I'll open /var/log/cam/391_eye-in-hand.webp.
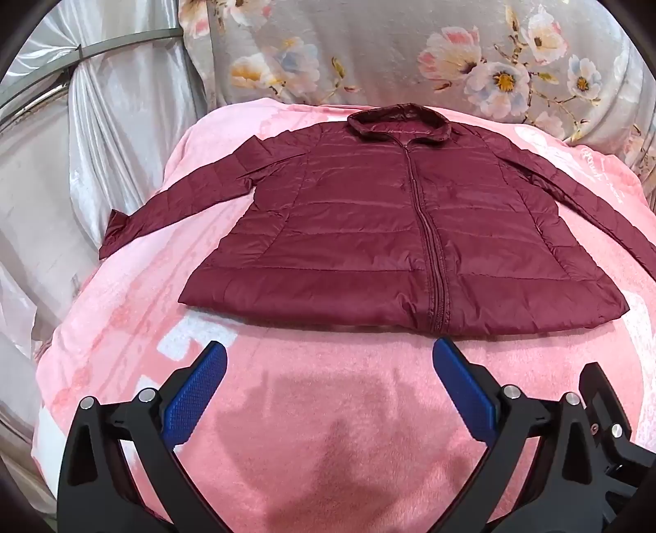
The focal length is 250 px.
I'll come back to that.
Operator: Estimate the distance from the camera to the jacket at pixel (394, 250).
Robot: 0.238 m
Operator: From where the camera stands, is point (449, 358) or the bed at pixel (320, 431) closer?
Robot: point (449, 358)
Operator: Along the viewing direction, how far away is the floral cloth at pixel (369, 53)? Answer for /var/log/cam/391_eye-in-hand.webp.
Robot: 0.478 m
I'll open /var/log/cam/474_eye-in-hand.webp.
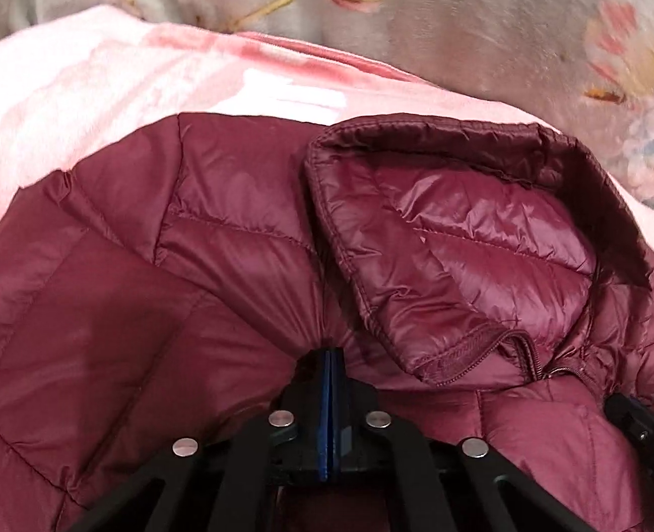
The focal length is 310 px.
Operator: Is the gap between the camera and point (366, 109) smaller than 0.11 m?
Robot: no
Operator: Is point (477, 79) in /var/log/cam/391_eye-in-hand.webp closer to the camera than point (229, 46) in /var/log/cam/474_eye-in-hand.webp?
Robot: no
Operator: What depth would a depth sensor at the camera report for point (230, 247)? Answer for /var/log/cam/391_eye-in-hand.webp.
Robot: 0.299 m
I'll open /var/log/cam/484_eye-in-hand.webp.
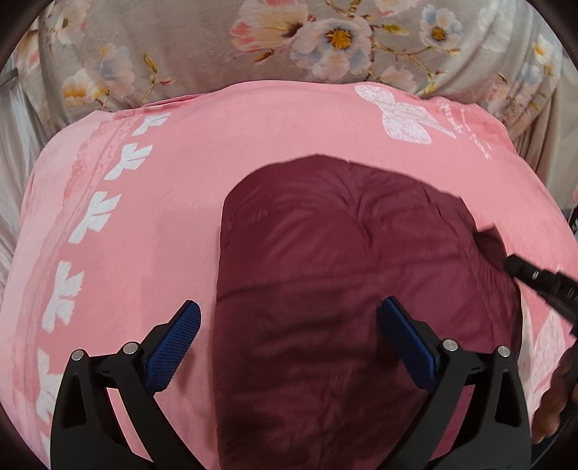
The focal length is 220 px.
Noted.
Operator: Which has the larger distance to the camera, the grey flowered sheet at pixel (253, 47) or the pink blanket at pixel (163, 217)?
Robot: the grey flowered sheet
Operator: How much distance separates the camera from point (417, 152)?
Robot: 0.332 m
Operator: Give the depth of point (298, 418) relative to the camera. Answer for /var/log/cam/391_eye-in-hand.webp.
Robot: 0.175 m
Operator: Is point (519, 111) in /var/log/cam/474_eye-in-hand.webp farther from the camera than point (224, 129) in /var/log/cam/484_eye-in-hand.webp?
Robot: no
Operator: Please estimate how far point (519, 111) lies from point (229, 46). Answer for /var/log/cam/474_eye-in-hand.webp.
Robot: 0.291 m
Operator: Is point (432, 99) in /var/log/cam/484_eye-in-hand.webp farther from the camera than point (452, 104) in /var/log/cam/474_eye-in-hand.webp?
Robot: yes
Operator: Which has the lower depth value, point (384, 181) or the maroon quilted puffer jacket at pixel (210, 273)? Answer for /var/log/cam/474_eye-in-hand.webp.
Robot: the maroon quilted puffer jacket at pixel (210, 273)
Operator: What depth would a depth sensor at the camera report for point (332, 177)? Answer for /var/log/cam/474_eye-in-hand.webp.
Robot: 0.129 m
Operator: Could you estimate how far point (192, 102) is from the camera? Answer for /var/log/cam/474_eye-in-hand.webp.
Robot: 0.187 m
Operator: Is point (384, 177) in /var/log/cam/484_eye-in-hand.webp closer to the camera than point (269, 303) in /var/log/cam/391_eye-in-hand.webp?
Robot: yes
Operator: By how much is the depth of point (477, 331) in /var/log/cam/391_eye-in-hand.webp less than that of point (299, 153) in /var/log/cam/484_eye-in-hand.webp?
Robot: 0.148 m
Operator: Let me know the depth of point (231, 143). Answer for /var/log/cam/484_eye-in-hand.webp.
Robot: 0.352 m
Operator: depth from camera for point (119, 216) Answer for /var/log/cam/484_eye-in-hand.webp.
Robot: 0.268 m
